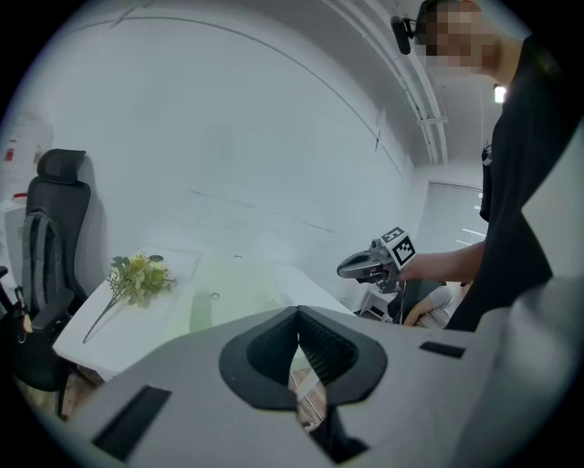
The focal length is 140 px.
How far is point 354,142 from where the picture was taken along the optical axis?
968mm

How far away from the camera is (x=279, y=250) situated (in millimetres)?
885

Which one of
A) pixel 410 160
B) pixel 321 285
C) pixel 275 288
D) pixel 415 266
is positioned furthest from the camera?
pixel 410 160

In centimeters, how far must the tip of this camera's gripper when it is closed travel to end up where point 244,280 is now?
51.2

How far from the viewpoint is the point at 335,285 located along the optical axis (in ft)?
4.25

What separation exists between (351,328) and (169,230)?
801 millimetres

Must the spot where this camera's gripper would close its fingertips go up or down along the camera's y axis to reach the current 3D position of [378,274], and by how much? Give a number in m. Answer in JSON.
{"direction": "down", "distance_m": 0.047}

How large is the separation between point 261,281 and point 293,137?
82.2 cm

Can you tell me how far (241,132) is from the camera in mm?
594

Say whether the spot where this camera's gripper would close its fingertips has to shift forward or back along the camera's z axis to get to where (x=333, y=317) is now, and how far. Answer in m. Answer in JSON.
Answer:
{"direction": "back", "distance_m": 0.021}

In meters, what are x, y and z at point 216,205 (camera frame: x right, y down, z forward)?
(-0.386, -0.151, 0.638)

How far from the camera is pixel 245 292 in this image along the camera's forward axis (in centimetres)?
47.6

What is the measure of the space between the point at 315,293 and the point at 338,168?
34.80 inches

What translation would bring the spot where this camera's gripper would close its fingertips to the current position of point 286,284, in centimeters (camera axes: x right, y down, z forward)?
(-4.1, 18.9, 53.5)

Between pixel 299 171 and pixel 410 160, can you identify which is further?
pixel 410 160

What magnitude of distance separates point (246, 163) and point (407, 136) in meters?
2.54

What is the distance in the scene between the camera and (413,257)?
0.27 metres

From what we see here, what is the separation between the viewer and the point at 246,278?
57.0 cm

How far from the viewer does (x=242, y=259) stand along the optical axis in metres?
0.75

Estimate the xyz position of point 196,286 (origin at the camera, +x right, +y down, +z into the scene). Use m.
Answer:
(-0.330, 0.177, 0.400)

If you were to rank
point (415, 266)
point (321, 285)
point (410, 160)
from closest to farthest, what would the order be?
point (415, 266) < point (321, 285) < point (410, 160)

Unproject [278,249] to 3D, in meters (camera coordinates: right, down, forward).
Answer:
(-0.091, 0.091, 0.878)

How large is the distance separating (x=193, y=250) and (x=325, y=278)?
1.03 metres

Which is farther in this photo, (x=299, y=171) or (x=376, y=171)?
(x=376, y=171)

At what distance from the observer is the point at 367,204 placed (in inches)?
48.28

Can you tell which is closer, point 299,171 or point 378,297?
point 299,171

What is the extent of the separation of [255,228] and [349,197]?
796 millimetres
